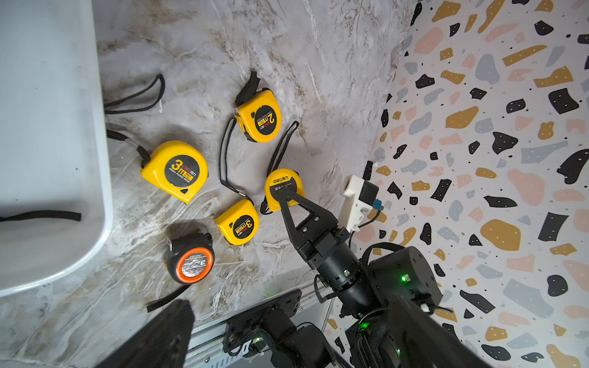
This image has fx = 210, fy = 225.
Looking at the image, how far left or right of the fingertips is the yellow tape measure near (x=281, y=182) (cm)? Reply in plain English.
About 1.5 centimeters to the left, I think.
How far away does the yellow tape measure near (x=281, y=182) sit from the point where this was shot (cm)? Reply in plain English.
Roughly 31.3 centimeters from the viewpoint.
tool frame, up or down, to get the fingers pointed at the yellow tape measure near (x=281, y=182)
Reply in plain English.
Go down.
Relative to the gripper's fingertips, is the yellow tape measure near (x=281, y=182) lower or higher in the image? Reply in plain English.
In the image, the yellow tape measure near (x=281, y=182) appears higher than the gripper's fingertips.
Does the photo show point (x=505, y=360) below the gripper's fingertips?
Yes.
